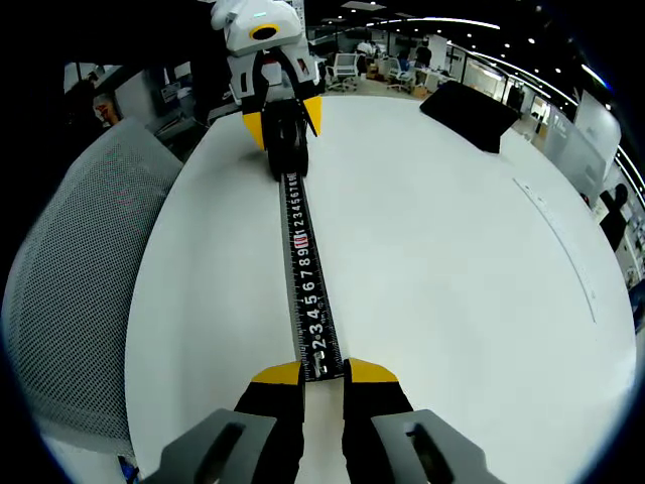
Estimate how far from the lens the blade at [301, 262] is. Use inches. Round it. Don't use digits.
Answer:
Six inches
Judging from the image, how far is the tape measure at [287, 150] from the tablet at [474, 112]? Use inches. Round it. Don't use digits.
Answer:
Seventeen inches
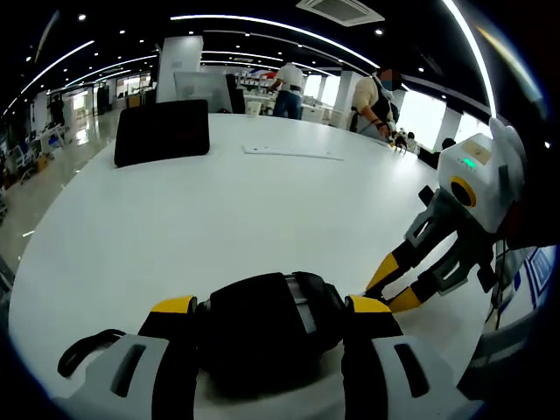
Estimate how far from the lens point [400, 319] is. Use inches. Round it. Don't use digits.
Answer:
Six inches
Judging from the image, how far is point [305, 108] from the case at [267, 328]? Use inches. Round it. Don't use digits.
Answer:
One hundred fifty-six inches
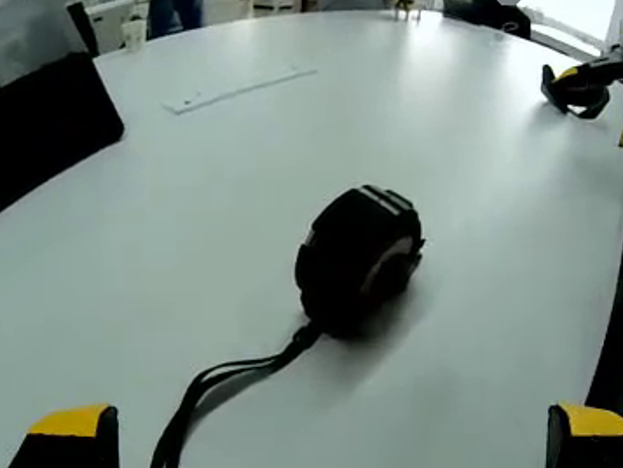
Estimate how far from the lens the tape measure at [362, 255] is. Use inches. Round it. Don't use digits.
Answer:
Eight inches
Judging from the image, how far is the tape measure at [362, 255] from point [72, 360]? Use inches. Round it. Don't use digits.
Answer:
Nine inches
